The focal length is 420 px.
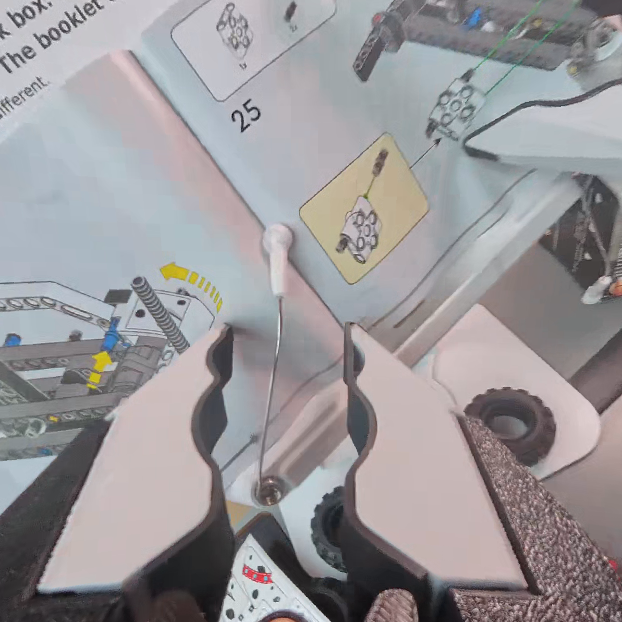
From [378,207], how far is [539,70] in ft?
0.274

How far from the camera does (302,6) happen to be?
15.6cm

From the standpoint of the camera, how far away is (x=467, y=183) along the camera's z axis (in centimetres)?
18.4

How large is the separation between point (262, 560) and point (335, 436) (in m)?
0.164

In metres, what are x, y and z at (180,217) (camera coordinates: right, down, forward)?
(-0.041, -0.028, 0.137)

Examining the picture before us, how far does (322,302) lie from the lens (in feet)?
0.528

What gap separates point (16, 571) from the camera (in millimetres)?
57

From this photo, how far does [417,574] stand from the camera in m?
0.060

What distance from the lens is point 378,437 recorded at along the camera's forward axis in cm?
8.7

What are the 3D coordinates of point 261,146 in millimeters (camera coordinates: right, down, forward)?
(-17, -54, 152)

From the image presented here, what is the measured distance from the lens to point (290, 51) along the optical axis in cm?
15.5

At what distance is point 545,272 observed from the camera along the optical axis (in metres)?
0.373

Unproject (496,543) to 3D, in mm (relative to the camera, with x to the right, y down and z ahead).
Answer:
(30, 38, 64)

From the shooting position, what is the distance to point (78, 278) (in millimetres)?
126

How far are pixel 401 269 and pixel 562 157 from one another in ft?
0.207
